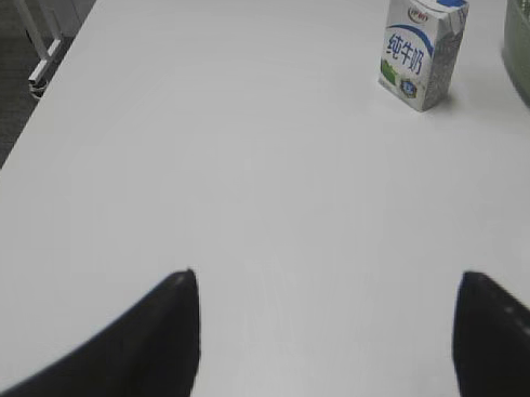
Shift the hand to face the blue-and-white carton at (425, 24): how much over and up or down (millimetres)? A rough figure will do.
Answer: right 90 millimeters, then up 30 millimeters
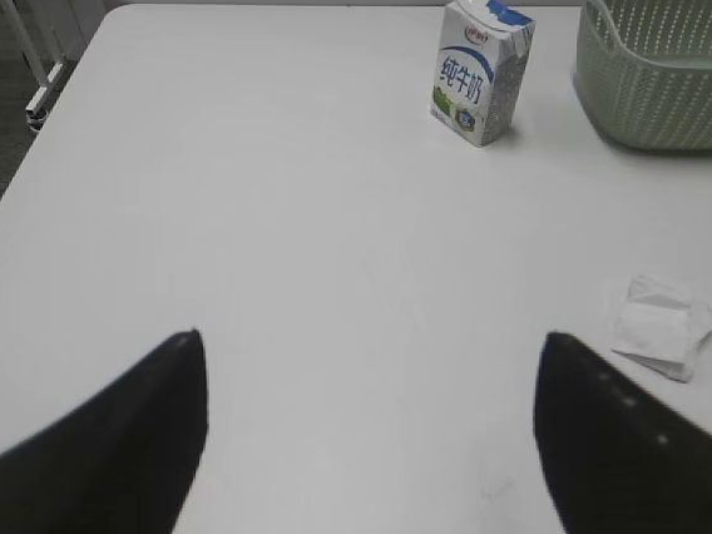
Shift the hand to face the blue-and-white carton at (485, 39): how much over and up or down (millimetres)? A rough figure will do.
Answer: right 90 millimeters, then up 34 millimeters
